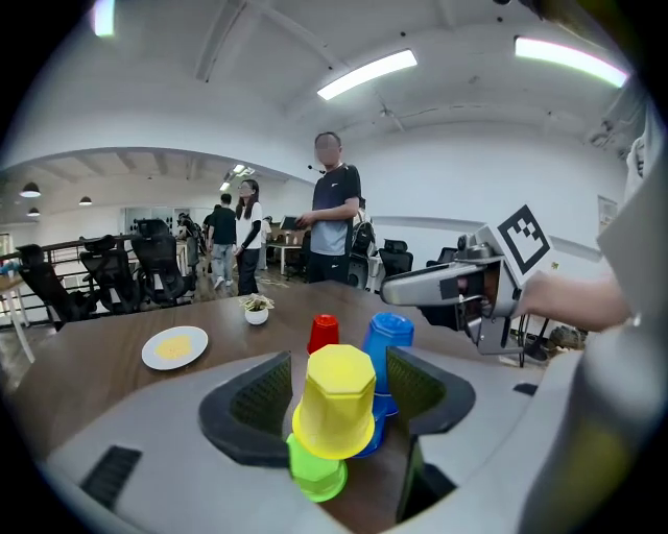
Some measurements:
The real-world distance between the red cup seen at (323, 334) and the small potted plant seen at (255, 310) is approximately 21 cm.
The estimated distance from the surface at (408, 148) to the surface at (385, 183) is 71 cm.
In this image, the depth of the red cup seen at (323, 334) is roughly 29 cm.
The range from the camera to the small potted plant seen at (255, 310) is 38 cm.
